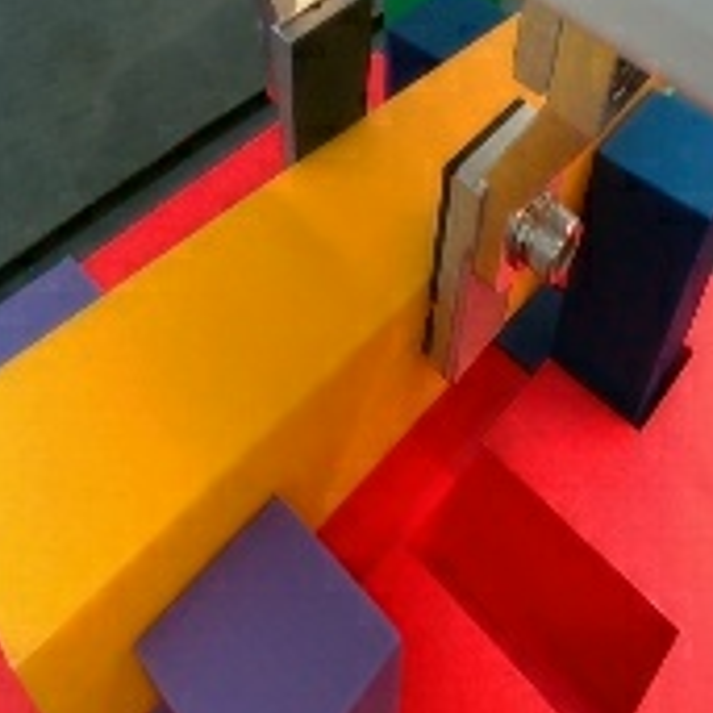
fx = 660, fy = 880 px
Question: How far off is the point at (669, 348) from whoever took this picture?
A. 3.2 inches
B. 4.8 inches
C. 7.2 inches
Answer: C

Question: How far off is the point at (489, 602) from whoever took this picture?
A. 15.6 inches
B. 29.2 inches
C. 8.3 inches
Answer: C

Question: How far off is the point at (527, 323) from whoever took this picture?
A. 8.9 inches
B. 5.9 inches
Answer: A

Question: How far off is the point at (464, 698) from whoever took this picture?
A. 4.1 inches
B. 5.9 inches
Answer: B

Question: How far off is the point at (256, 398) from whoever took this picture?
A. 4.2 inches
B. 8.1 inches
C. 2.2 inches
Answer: A

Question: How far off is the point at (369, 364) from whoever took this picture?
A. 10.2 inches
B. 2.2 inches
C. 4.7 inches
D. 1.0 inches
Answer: C

